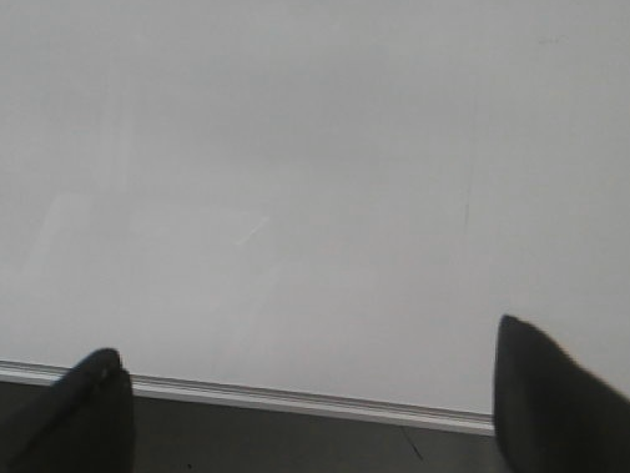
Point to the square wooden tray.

Not found.

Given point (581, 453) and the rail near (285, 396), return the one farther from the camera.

The rail near (285, 396).

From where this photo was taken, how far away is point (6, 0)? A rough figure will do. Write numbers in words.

Twenty-nine centimetres.

